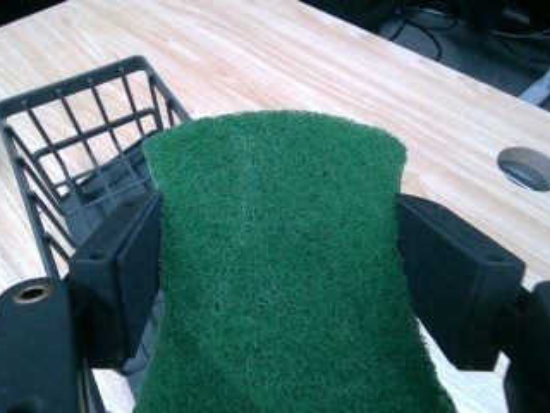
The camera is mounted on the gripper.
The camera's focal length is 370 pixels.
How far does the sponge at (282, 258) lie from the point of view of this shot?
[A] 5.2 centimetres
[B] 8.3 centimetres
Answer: B
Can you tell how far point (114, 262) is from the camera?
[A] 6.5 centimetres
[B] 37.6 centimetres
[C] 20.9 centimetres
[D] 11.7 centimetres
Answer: A
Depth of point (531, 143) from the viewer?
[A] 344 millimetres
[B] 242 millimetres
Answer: A
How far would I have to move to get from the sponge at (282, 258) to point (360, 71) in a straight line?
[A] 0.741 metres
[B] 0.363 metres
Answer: B
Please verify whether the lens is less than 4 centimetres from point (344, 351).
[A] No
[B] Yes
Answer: A
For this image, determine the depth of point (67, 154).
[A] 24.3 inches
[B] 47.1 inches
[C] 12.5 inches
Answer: C
